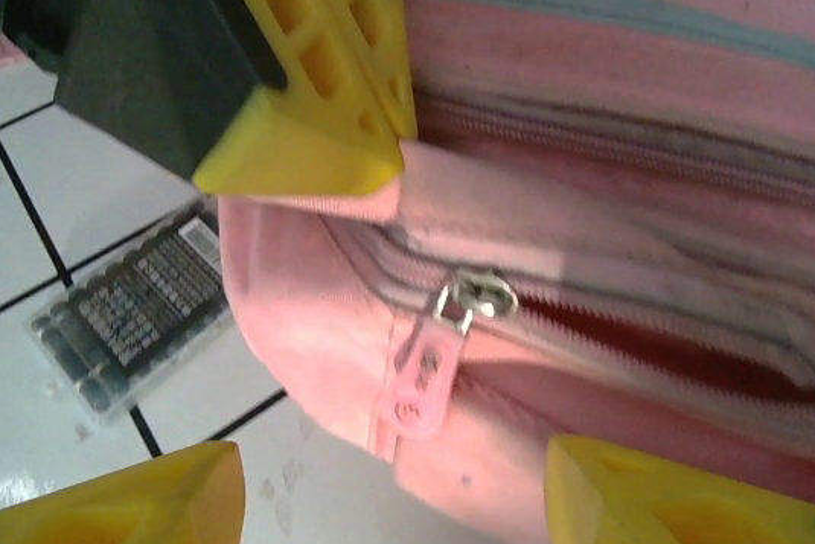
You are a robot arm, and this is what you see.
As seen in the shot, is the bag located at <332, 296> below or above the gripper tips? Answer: Above
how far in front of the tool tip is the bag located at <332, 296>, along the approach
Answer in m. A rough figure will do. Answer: 0.06 meters
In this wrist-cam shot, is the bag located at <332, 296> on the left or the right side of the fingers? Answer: Left
